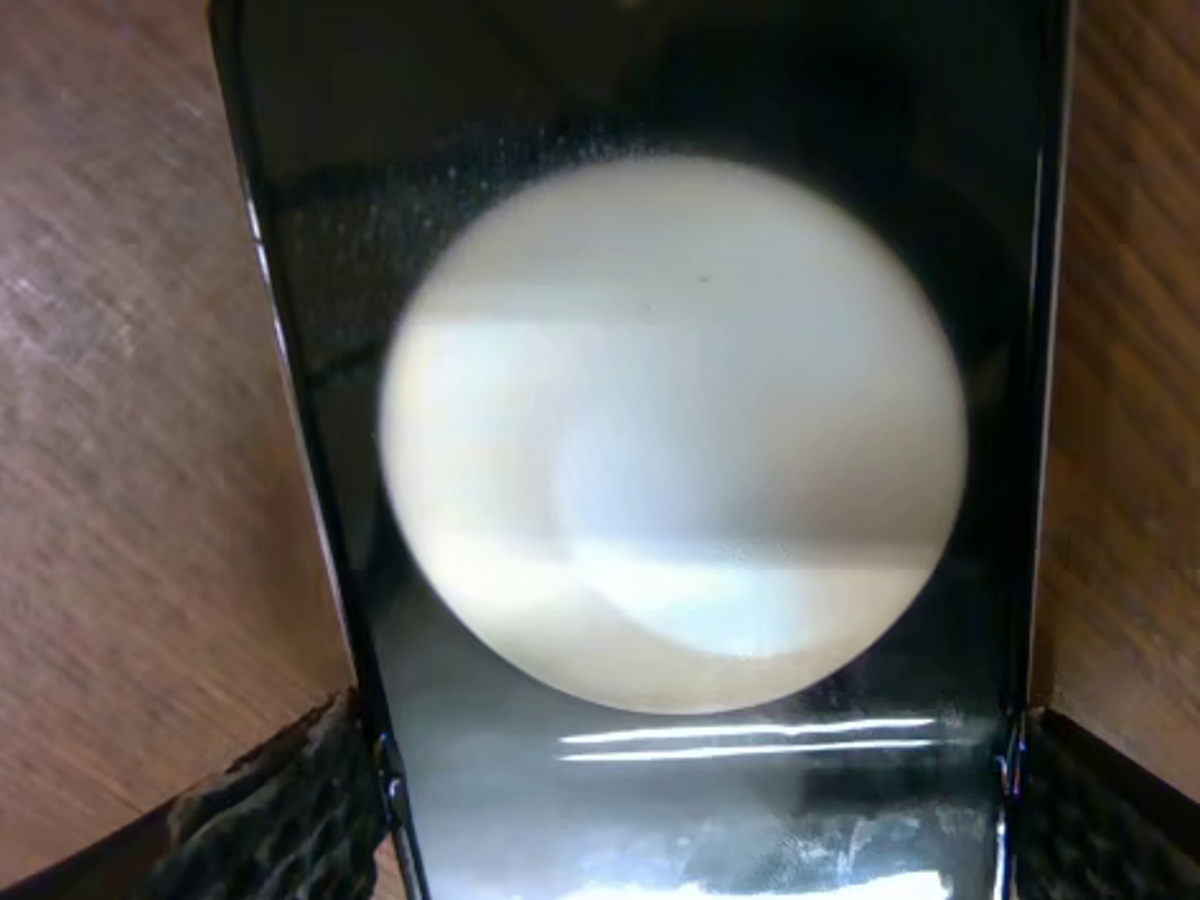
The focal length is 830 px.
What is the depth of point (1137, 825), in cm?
7.1
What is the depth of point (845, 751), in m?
0.094
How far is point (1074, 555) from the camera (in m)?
0.094
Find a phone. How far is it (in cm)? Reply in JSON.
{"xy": [817, 799], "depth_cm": 9.6}
